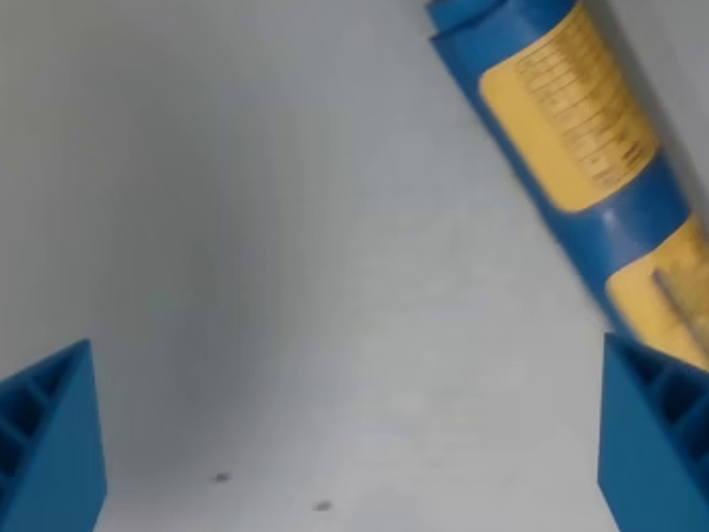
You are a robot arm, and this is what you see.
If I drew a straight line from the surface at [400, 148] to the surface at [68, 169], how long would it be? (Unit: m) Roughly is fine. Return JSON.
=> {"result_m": 0.10}
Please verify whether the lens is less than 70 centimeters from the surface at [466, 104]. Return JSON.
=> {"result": true}
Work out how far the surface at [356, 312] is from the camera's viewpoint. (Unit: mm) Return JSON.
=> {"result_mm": 401}
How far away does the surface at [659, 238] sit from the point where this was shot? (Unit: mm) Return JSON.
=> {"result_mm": 361}
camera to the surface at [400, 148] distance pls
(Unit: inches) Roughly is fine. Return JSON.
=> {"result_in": 15}
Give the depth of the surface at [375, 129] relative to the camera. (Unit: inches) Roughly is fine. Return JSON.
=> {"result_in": 15}
